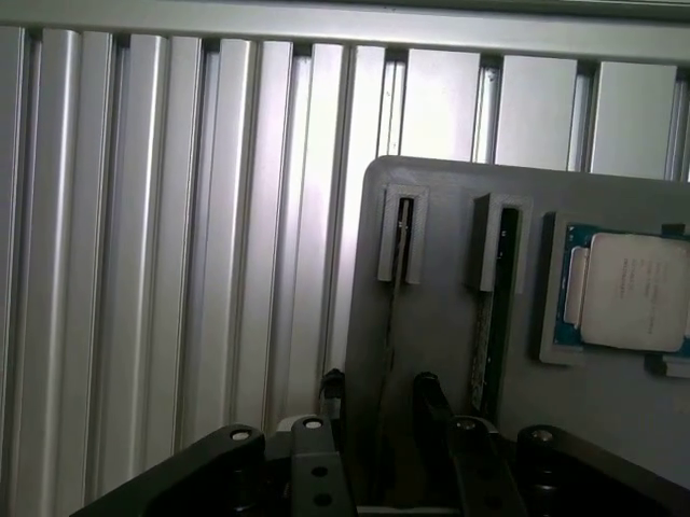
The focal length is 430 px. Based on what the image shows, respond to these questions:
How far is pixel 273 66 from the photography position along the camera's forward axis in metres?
0.178

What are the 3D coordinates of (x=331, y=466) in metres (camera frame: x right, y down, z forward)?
(-0.003, 0.041, 0.086)

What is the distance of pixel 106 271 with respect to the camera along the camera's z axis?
0.185m

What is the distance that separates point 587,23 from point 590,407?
0.157m

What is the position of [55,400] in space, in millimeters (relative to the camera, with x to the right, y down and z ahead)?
(-128, 61, 186)

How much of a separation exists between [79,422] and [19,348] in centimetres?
4.3

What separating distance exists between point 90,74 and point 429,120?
0.484 feet

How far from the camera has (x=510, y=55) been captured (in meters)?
0.174

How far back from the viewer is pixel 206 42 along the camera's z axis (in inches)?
7.09

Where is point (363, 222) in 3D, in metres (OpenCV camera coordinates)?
(0.008, -0.017, 0.174)

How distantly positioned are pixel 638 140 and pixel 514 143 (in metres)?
0.050

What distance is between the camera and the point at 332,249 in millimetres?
179

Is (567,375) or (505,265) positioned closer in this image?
(505,265)

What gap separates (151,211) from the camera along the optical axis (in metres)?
0.182

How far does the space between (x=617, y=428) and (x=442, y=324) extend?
82mm

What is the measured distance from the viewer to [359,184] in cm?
17.7

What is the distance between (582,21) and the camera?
0.565ft

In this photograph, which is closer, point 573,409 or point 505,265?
point 505,265

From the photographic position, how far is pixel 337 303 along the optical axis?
0.179 m

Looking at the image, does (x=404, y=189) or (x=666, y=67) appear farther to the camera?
(x=666, y=67)
